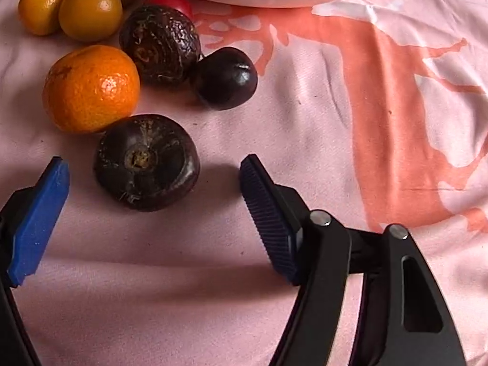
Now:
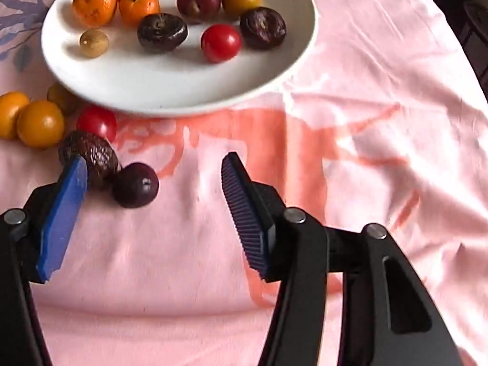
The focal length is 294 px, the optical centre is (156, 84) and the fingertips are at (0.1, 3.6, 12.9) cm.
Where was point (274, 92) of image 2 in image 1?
[357, 3]
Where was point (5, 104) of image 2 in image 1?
out of view
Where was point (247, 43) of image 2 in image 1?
out of view
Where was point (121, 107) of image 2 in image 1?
out of view
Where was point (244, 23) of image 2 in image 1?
out of view
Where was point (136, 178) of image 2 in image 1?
[229, 66]
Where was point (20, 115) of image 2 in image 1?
[64, 0]
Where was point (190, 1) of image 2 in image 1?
out of view
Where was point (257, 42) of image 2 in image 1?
out of view
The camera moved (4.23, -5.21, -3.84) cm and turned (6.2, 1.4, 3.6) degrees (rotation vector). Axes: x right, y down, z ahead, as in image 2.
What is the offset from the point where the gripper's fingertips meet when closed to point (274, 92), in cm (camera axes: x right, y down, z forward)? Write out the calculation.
In image 1: (357, 3)
Lens distortion: too large to triangulate
Depth ≈ 21.1 cm
Right of the camera ≈ 9.0 cm
Down from the camera ≈ 0.6 cm
From the fingertips = (right, down, depth) - fingertips = (9.0, 0.6, 21.1) - (0.1, 3.6, 12.9) = (8.9, -3.0, 8.2) cm
Would the fingertips close on that exact spot? no
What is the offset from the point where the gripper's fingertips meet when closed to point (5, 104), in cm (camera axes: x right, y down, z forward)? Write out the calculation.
In image 1: out of view, so can't triangulate
Depth ≈ 20.8 cm
Right of the camera ≈ -11.8 cm
Down from the camera ≈ 1.5 cm
From the fingertips = (right, down, depth) - fingertips = (-11.8, 1.5, 20.8) - (0.1, 3.6, 12.9) = (-11.9, -2.1, 7.9) cm
Would the fingertips close on that exact spot? no
